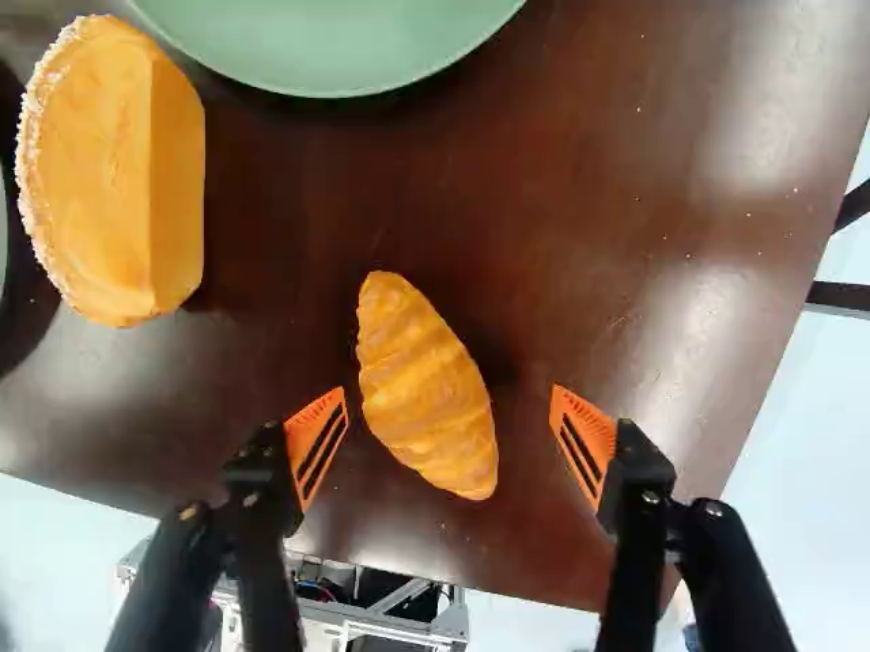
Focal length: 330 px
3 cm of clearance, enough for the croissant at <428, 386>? nope
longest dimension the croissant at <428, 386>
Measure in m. Roughly 0.113 m at its longest.
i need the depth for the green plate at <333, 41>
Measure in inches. 6.4 in, roughly.
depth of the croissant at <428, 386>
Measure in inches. It's roughly 6.2 in from the lens.
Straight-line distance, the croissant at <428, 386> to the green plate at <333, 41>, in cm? approx 18.2 cm
